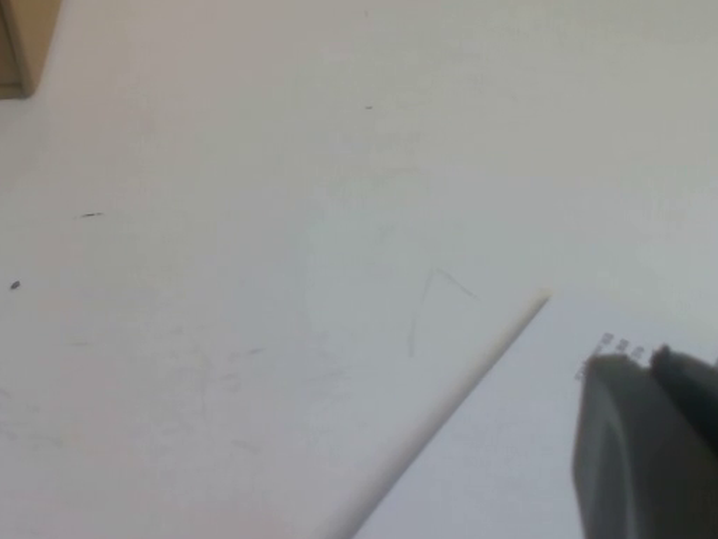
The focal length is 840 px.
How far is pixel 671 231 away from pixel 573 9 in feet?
0.652

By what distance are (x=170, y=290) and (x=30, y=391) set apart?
63 mm

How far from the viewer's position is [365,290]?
32.1cm

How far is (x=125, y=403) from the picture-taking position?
28.2 cm

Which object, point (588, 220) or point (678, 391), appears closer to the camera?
point (678, 391)

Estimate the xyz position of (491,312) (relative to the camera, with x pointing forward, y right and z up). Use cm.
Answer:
(31.2, 4.8, -1.6)

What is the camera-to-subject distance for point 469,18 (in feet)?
1.594

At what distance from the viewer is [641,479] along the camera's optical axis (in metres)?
0.087

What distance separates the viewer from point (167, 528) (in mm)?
247

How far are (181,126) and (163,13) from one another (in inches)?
4.96

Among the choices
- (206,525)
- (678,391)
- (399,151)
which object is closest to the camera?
(678,391)

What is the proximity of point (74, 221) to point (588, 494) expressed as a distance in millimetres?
285

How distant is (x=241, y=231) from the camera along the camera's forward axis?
0.348m

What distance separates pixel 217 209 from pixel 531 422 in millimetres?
161

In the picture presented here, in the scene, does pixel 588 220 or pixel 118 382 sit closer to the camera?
pixel 118 382

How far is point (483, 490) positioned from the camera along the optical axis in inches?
10.08

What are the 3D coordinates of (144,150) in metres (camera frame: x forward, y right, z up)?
(0.393, -0.101, 0.056)

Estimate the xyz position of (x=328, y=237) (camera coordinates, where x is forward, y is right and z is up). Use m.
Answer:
(0.344, -0.013, 0.013)

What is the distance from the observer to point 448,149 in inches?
15.35

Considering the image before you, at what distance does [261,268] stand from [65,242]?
0.084 m

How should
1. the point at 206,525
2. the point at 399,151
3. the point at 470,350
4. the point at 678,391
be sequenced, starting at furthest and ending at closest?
the point at 399,151 > the point at 470,350 > the point at 206,525 > the point at 678,391

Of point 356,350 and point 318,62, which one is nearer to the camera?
point 356,350

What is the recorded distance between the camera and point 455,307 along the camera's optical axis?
0.314m
